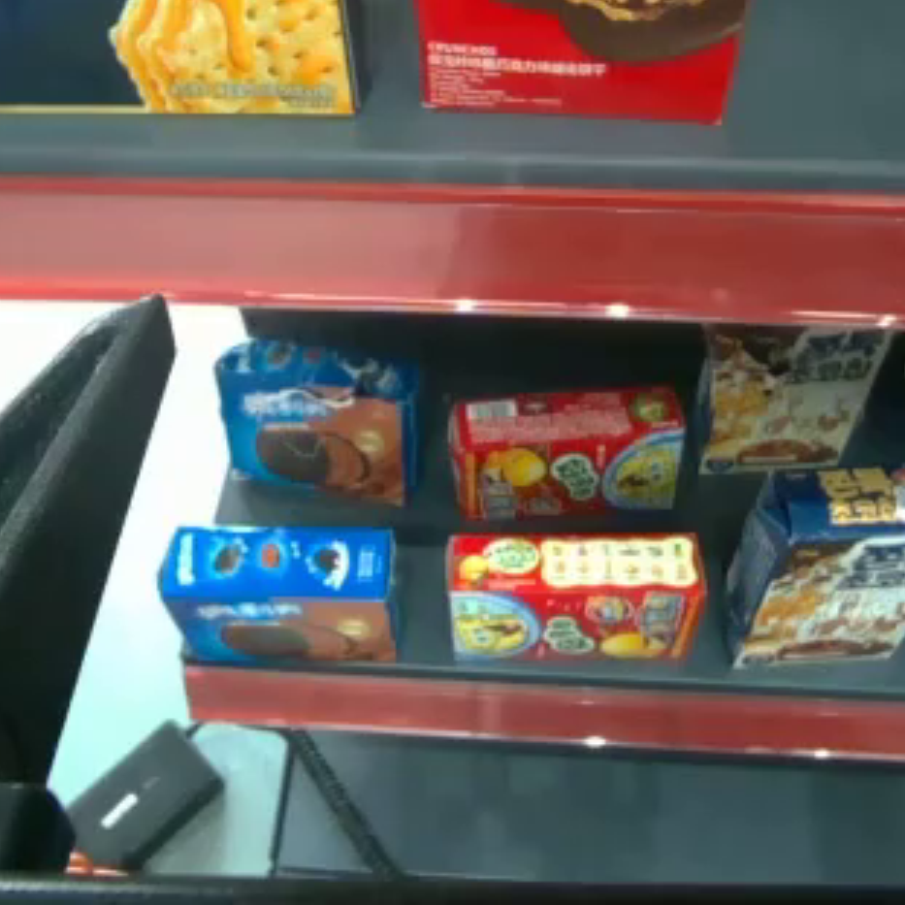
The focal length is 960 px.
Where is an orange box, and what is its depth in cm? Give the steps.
Location: (560, 595)
Edges: (449, 596), (702, 596)
Size in pixels = 702 - 449 = 253 px
True size ≈ 14.1 cm
Depth = focal length × true size / size in pixels = 960 × 14.1 / 253 = 53.5 cm
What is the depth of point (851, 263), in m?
0.29
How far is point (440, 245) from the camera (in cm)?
29.3
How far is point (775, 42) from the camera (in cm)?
32.3
